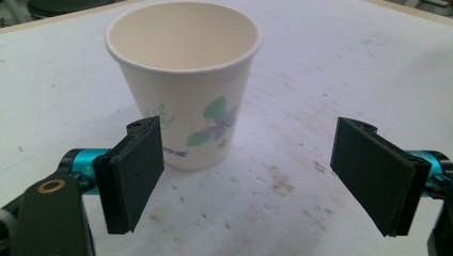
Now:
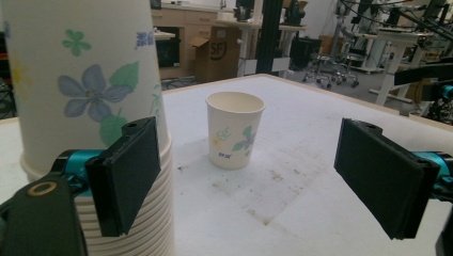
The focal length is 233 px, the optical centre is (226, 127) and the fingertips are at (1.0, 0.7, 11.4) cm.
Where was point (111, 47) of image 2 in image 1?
out of view
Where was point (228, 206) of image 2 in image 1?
out of view
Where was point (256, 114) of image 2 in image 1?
[237, 68]
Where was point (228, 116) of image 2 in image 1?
[163, 81]
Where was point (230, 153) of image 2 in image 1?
[184, 149]
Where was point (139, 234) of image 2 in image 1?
out of view
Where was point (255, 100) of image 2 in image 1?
[236, 24]
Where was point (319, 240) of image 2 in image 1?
out of view
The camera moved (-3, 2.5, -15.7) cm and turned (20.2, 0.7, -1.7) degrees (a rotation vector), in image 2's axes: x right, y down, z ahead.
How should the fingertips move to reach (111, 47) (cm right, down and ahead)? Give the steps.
In image 1: out of view, so can't triangulate
Depth ≈ 8.7 cm
Right of the camera = (x − centre x) × depth ÷ focal length = (111 − 226) × 8.7 ÷ 233 = -4.3 cm
Down from the camera = (y − centre y) × depth ÷ focal length = (47 − 127) × 8.7 ÷ 233 = -3.0 cm
Offset = (right, down, depth) − fingertips = (-4.3, -3.0, 8.7) − (1.0, 0.7, 11.4) = (-5.3, -3.7, -2.7) cm
Between the fingers? no
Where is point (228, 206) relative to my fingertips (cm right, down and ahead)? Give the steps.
In image 1: out of view, so can't triangulate
Depth ≈ 23.3 cm
Right of the camera = (x − centre x) × depth ÷ focal length = (228 − 226) × 23.3 ÷ 233 = 0.2 cm
Down from the camera = (y − centre y) × depth ÷ focal length = (206 − 127) × 23.3 ÷ 233 = 7.9 cm
Offset = (right, down, depth) − fingertips = (0.2, 7.9, 23.3) − (1.0, 0.7, 11.4) = (-0.8, 7.2, 11.9) cm
Between the fingers? no
